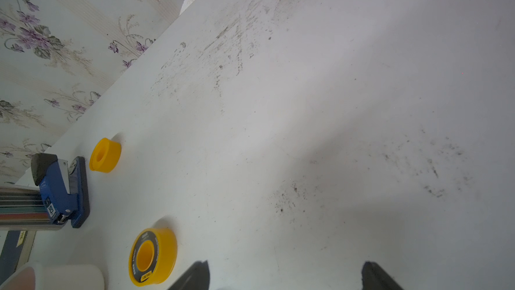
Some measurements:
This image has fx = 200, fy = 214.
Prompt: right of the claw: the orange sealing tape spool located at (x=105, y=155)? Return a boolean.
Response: false

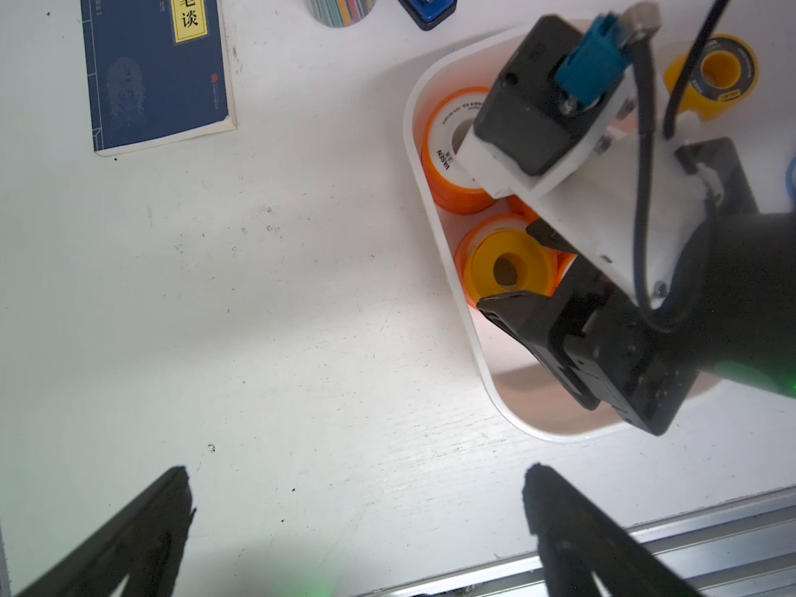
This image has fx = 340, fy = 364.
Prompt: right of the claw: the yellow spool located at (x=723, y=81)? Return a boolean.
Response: true

